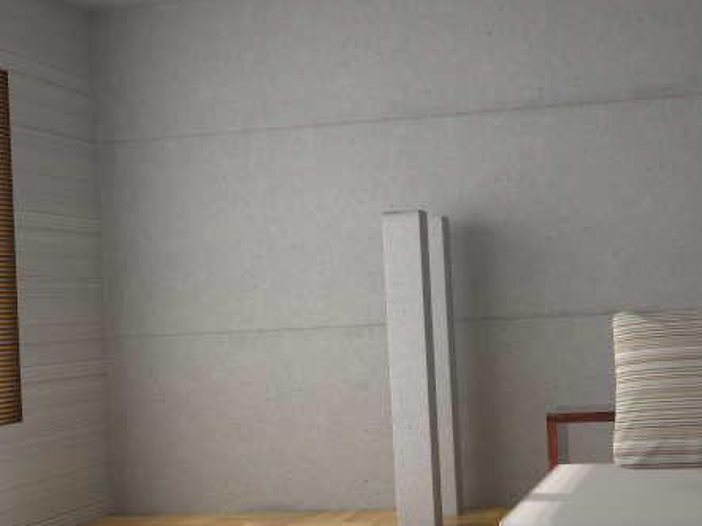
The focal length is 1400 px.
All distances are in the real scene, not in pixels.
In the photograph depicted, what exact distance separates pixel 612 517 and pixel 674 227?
13.2ft

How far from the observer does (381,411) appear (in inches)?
328

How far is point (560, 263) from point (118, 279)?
2.76 meters

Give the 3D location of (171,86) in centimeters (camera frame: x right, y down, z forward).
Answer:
(-110, -109, 873)

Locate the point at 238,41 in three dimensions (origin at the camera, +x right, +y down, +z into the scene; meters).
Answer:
(-0.69, -1.35, 8.63)

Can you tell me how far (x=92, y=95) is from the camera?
884cm

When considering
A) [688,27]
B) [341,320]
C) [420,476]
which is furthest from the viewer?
[341,320]

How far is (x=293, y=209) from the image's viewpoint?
8503 millimetres

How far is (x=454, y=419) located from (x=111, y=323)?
7.60 ft

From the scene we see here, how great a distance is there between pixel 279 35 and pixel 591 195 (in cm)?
214

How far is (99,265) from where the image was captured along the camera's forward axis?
8.78m

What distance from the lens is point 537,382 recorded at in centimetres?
809

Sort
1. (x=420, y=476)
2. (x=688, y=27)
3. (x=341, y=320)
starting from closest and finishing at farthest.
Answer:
(x=420, y=476)
(x=688, y=27)
(x=341, y=320)

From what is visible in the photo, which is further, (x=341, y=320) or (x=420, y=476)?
(x=341, y=320)

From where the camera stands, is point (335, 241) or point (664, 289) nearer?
point (664, 289)

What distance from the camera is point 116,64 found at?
8833mm

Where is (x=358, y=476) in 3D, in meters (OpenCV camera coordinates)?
(0.05, 1.27, 8.36)

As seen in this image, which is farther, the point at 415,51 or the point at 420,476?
the point at 415,51

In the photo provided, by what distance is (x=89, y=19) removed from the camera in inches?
349

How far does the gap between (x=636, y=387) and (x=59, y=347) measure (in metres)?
3.98

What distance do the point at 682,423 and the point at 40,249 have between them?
4.20 metres

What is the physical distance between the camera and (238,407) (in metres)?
8.57

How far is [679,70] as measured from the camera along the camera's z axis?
26.0 ft
